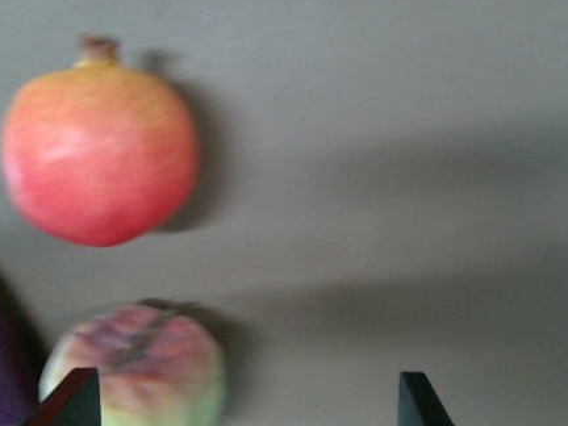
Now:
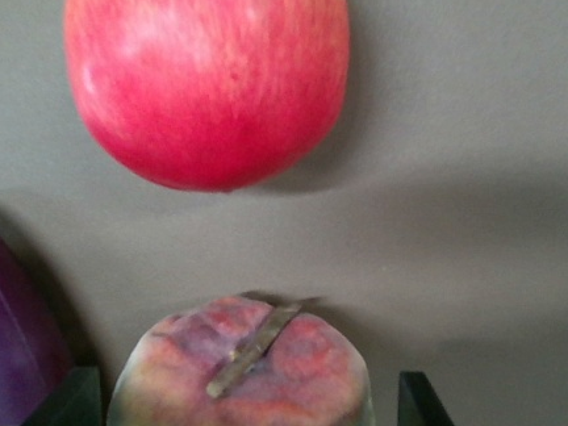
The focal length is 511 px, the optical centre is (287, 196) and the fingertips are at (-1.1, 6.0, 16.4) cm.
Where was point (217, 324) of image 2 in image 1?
[119, 325]
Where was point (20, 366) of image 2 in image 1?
out of view
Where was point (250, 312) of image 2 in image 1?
[144, 315]
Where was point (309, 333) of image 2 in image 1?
[179, 329]
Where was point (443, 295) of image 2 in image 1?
[279, 299]
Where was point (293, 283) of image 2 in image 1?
[178, 292]
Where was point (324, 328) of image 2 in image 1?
[190, 325]
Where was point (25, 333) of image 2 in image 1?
out of view
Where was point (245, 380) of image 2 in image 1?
[130, 362]
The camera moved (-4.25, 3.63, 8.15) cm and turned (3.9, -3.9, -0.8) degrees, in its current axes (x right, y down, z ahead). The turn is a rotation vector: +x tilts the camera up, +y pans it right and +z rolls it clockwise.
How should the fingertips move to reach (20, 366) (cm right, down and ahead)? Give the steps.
In image 1: out of view, so can't triangulate
Depth by eye ≈ 17.5 cm
Right of the camera ≈ -9.3 cm
Down from the camera ≈ 5.9 cm
From the fingertips = (right, down, depth) - fingertips = (-9.3, 5.9, 17.5) - (-1.1, 6.0, 16.4) = (-8.2, -0.1, 1.1) cm
Between the fingers? no
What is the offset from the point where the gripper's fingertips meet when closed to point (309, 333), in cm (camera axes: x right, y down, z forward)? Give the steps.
In image 1: (179, 329)
Lens distortion: small
Corrected for the turn = (179, 329) rotated by (-3.9, 3.9, 0.8) degrees = (211, 364)
Parallax in x = 211 - 309 = -98 px
Pixels from centre = 211 - 287 = -76 px
Depth = (focal length * move right - pixels from centre * move ahead) / parallax = (511 * (-4.25) - (-76) * 8.15) / (-98) = (-2171.75 - (-619.4)) / (-98) = -1552.35 / (-98) = 15.8 cm
Right of the camera = (x - centre x) * depth / focal length = (309 - 287) * 15.8 / 511 = 0.7 cm
Down from the camera = (y - centre y) * depth / focal length = (333 - 196) * 15.8 / 511 = 4.2 cm
From the fingertips = (right, down, depth) - fingertips = (0.7, 4.2, 15.8) - (-1.1, 6.0, 16.4) = (1.8, -1.8, -0.6) cm
Between the fingers? maybe
